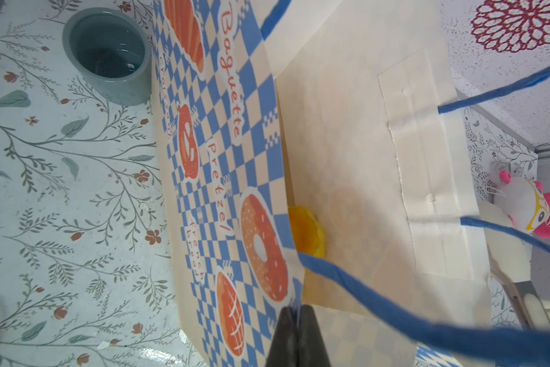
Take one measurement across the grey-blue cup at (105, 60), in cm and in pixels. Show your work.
Actual span ≈ 7.9 cm
Edges: (86, 80), (141, 27)
Apparent span = √((141 - 86)² + (80 - 27)²) = 76 px
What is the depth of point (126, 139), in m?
0.32
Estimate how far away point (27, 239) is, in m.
0.27
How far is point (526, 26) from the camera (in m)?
0.45
